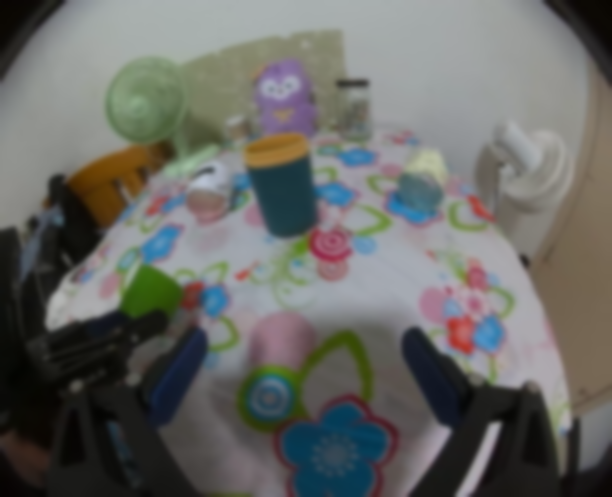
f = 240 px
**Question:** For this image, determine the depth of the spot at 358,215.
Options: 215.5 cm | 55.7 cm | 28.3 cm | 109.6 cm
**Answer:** 28.3 cm

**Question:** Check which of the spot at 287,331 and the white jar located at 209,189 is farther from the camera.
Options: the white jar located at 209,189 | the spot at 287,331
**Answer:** the white jar located at 209,189

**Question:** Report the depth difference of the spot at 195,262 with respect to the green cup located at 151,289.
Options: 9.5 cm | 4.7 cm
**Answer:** 9.5 cm

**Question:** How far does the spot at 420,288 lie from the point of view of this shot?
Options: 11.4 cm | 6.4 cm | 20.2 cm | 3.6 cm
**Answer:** 20.2 cm

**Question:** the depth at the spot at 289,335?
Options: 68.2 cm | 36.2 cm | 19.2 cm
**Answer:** 19.2 cm

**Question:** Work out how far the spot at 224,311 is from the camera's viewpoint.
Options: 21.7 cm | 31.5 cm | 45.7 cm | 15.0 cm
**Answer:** 21.7 cm

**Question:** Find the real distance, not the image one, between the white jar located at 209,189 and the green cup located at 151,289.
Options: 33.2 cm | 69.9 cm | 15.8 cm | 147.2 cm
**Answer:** 15.8 cm

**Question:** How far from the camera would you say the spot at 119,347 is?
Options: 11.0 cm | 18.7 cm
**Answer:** 11.0 cm

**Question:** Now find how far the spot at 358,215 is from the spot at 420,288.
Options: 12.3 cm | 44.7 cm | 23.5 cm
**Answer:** 12.3 cm

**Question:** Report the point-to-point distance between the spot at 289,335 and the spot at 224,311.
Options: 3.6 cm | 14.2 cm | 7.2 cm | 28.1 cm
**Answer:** 7.2 cm

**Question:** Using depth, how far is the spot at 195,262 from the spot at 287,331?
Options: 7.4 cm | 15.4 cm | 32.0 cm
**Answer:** 15.4 cm

